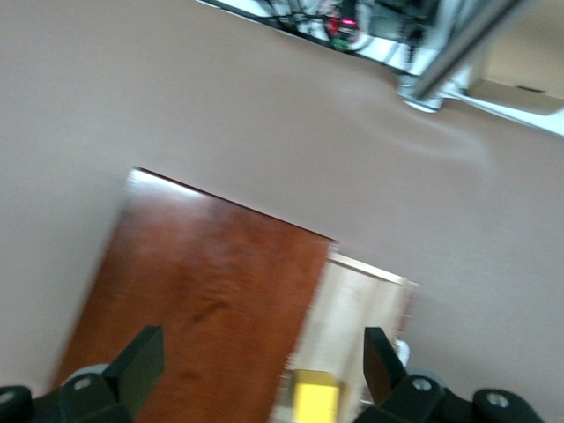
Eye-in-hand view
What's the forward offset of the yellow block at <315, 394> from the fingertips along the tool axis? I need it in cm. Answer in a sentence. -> Only counting the approach direction, the yellow block at <315, 394> is forward of the fingertip plane by 26 cm.
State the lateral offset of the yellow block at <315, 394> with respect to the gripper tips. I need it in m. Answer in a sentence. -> The TCP must translate sideways to align with the yellow block at <315, 394>, by 0.05 m to the right.
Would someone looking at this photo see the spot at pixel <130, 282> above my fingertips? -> Yes.
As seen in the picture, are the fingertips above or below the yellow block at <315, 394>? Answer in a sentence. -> In the picture, the fingertips are above the yellow block at <315, 394>.
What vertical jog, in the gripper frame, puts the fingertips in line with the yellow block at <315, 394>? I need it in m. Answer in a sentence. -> The up/down offset of the yellow block at <315, 394> from the tool axis, in the end effector's frame, is 0.19 m down.
